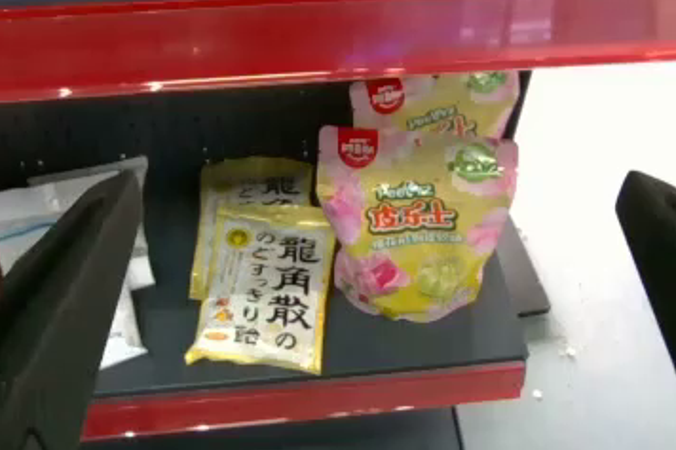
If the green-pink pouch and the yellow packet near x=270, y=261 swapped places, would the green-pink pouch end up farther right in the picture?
No
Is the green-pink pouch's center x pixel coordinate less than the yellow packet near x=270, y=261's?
No
